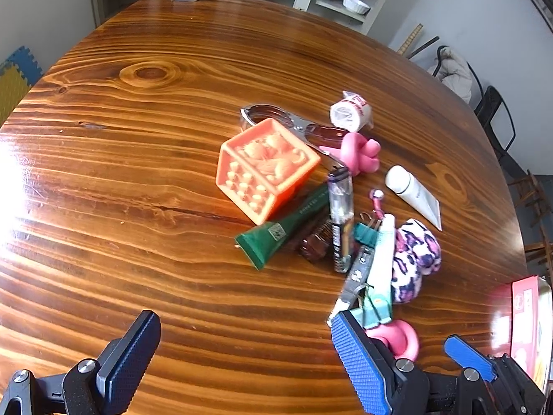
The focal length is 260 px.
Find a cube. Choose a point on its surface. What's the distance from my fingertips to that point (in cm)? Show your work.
Where the fingertips would meet: pixel (244, 310), depth ≈ 13.1 cm
Cube: pixel (266, 169), depth ≈ 16.4 cm
Forward = object depth - fingertip depth = 16.4 - 13.1 = 3.3 cm
Right of the fingertips ≈ 1.4 cm
Down from the fingertips ≈ -8.3 cm
Distance = √(forward² + right² + down²) = √(3.3² + 1.4² + (-8.3)²) = 9.0 cm
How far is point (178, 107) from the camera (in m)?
0.236
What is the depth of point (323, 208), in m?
0.204
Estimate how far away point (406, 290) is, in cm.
17.7
